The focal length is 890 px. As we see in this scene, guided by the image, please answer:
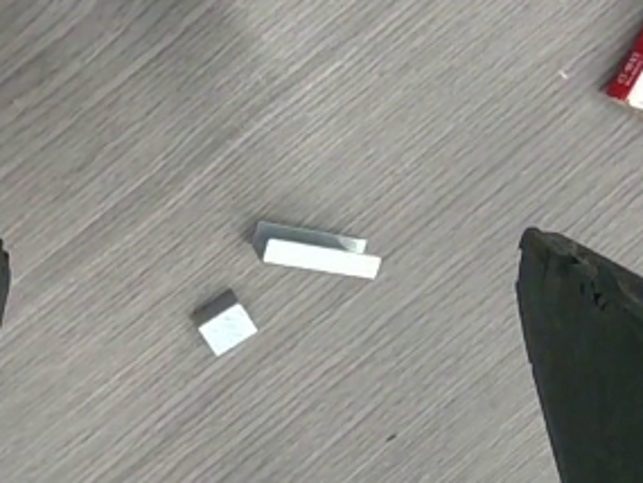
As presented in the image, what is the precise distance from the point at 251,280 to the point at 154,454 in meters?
0.063

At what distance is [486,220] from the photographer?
0.286 metres

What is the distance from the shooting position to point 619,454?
0.113 m

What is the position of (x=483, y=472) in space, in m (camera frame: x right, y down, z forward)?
(0.057, 0.081, 0.327)

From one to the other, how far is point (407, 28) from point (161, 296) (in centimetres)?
10.6

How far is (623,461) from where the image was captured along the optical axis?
4.38 inches

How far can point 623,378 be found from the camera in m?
0.110

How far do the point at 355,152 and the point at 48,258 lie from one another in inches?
3.65

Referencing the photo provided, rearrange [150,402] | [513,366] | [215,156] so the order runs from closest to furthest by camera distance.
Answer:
[215,156] → [150,402] → [513,366]

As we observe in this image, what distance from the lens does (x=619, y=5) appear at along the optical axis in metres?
0.271

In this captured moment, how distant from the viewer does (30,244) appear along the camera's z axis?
0.794 feet

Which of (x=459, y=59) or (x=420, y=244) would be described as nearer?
(x=459, y=59)

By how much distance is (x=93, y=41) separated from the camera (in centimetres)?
22.6

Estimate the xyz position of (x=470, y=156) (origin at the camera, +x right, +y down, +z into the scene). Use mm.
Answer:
(46, -26, 275)

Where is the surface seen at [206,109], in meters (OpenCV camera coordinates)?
(-0.032, -0.037, 0.242)

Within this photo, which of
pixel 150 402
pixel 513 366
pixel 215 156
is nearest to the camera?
pixel 215 156

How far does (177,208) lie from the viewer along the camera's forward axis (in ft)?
0.824

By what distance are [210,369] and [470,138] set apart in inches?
4.17

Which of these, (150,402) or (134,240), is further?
(150,402)

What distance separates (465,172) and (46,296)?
0.130 m

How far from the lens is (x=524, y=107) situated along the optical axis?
274mm

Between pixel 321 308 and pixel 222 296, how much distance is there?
0.032 metres
